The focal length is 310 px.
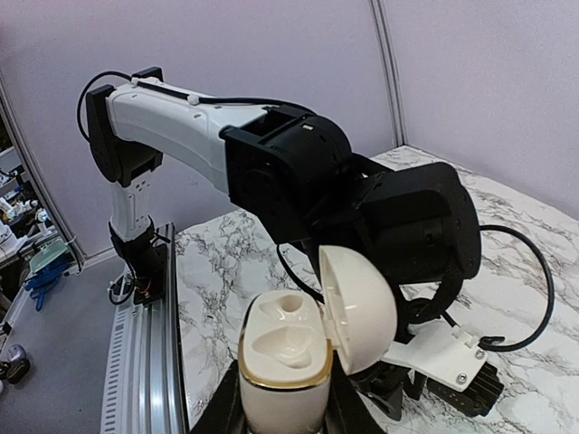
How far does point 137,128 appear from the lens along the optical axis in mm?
276

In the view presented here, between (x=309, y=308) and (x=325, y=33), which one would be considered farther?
(x=325, y=33)

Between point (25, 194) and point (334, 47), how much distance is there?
4.445ft

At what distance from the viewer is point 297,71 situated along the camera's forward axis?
75.6cm

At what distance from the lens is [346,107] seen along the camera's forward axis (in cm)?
83.7

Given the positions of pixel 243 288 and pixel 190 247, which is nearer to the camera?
pixel 243 288

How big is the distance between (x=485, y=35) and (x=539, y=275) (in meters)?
0.471

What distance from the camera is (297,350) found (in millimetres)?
70

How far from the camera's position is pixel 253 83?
736mm

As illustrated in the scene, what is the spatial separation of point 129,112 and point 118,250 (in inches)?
14.43

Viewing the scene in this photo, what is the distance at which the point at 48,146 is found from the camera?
627 millimetres

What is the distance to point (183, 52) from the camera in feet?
2.139

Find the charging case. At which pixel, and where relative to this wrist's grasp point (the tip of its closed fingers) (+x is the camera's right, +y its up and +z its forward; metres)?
[281,355], offset (-0.001, 0.019, -0.026)

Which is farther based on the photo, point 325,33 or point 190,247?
point 325,33

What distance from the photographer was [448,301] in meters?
0.164

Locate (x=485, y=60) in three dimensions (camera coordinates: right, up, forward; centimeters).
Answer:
(42.6, 32.3, 50.0)

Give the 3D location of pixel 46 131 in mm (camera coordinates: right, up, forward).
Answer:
(-592, 210, 612)

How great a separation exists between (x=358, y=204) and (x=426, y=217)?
0.137 feet
